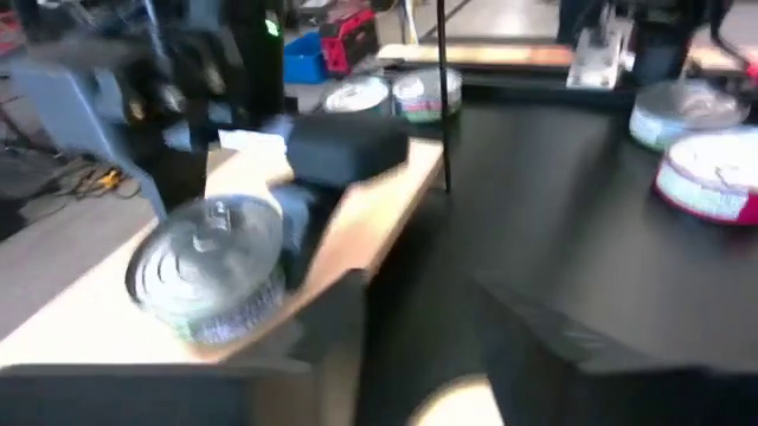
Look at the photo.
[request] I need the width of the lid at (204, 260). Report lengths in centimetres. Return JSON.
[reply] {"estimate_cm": 8.0}
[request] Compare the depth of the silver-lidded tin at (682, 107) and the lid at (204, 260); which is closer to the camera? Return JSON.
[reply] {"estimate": "lid"}
